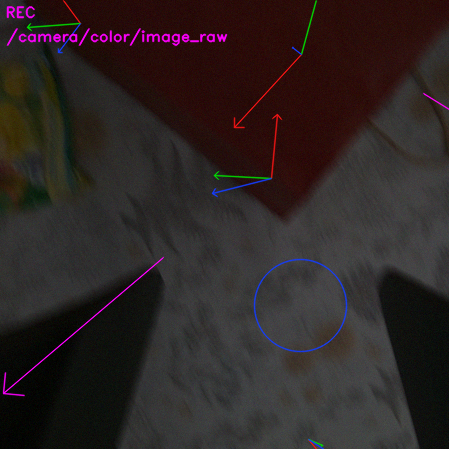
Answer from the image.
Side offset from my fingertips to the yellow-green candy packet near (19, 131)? Left by 219 mm
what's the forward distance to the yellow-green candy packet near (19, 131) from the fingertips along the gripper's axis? 182 mm
